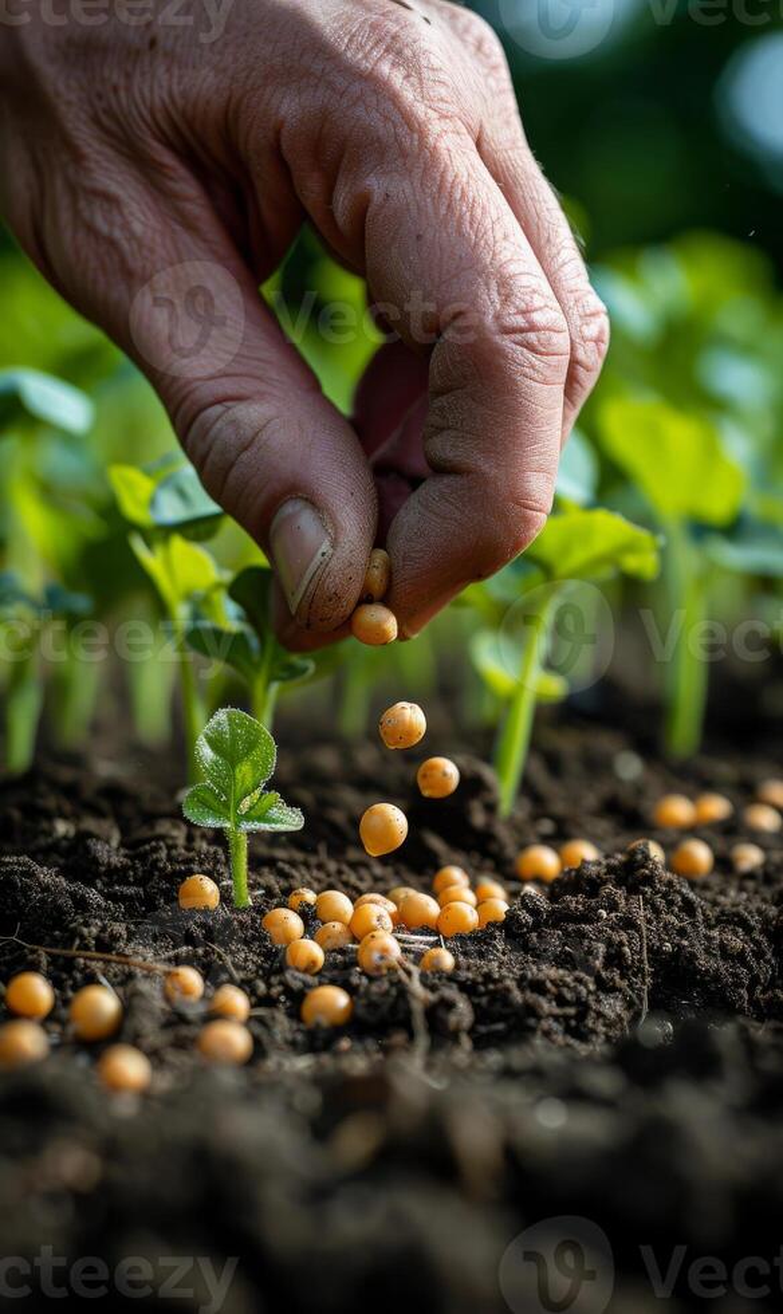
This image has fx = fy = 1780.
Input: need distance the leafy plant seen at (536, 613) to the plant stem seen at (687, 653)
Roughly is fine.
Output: approximately 0.07 m
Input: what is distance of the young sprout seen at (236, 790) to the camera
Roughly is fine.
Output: approximately 0.27 m
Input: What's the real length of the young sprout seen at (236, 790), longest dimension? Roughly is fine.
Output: approximately 0.03 m
